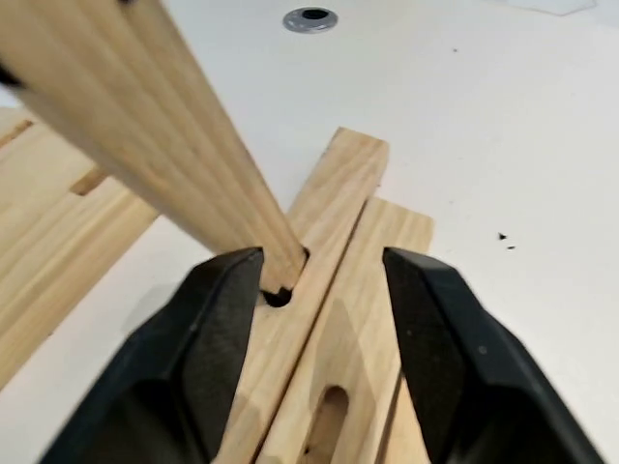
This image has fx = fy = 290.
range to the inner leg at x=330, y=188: 16.3 cm
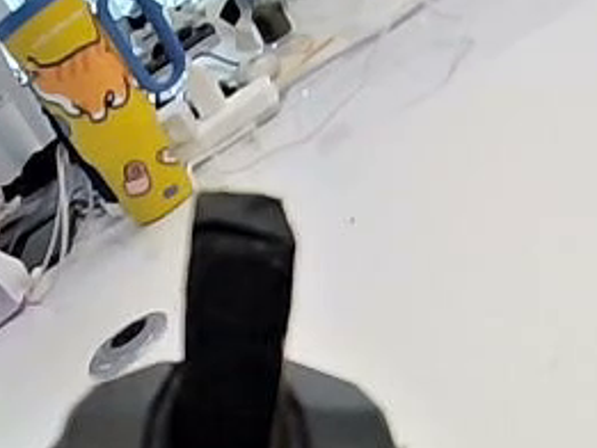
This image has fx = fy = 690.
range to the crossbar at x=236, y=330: 8.1 cm
